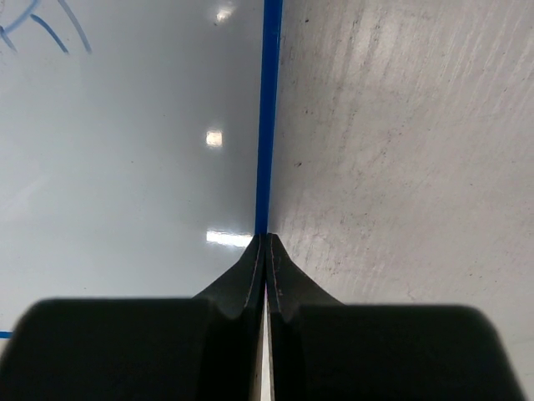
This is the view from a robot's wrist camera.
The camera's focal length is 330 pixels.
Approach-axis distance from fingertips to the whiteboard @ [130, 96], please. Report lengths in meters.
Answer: around 0.026 metres
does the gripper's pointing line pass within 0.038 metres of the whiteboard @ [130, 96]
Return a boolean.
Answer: false
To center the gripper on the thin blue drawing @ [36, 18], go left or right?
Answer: left
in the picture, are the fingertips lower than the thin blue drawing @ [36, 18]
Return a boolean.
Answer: true
